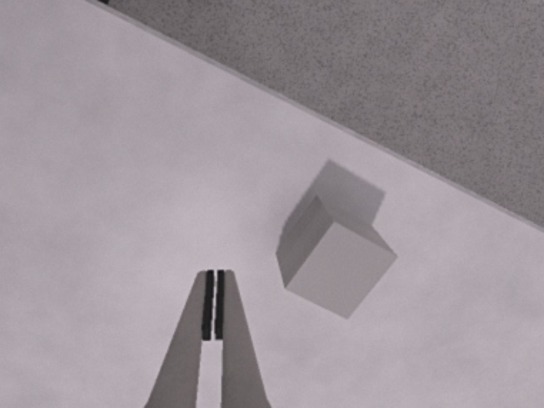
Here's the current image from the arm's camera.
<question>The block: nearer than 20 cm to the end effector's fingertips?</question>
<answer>yep</answer>
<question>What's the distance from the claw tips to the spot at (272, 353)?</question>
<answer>19.4 cm</answer>
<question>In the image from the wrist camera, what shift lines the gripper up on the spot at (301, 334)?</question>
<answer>right: 5.9 cm, then down: 13.8 cm</answer>
